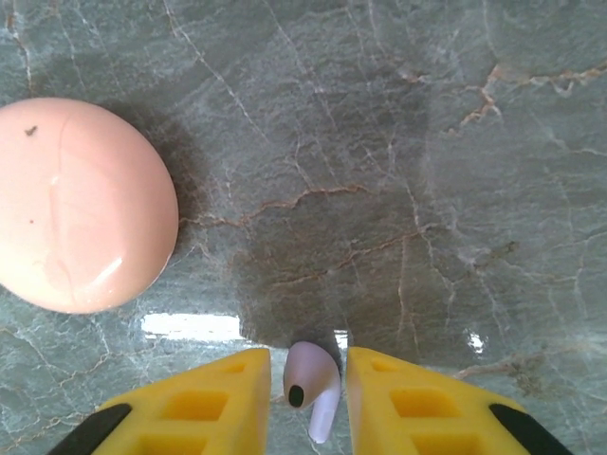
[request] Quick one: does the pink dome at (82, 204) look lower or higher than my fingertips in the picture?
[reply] higher
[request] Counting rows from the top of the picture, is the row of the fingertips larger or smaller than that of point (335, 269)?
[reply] larger
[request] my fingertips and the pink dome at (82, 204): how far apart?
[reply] 6.3 cm
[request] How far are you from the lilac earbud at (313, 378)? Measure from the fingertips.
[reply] 0.4 cm
